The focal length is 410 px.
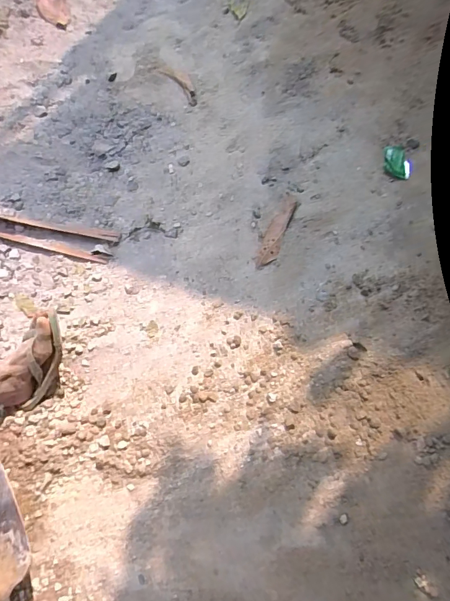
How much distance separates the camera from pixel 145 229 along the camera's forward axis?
3.652 ft

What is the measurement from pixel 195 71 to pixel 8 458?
123.4cm

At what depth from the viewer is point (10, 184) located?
1140 mm

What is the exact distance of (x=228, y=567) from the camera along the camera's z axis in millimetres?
825

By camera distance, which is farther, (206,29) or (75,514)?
(206,29)

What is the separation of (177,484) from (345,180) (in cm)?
85.9

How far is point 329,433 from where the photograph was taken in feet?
2.917

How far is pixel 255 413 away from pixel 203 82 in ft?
3.394

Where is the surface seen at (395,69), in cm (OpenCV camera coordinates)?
(52.5, -71.4, 127.4)

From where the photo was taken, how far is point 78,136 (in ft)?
4.015

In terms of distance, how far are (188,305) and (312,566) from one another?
0.608 m

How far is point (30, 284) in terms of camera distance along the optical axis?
1055 mm

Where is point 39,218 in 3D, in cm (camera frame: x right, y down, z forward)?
(-50.4, -22.5, 112.3)

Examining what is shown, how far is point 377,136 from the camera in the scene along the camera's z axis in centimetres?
115.9

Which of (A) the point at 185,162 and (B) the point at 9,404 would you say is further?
(A) the point at 185,162

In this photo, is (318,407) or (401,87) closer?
(318,407)

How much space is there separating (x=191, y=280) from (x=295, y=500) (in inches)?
21.77

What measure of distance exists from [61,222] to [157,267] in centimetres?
29.5

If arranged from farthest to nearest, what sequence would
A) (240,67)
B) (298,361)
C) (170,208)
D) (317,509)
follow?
(240,67), (170,208), (298,361), (317,509)

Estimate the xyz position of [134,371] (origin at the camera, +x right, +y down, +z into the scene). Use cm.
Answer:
(-21.1, 16.4, 96.2)

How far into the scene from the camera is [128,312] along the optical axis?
3.383ft

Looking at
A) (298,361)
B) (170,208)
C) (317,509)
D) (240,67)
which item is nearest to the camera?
(317,509)

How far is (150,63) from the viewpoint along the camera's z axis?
1.336 metres
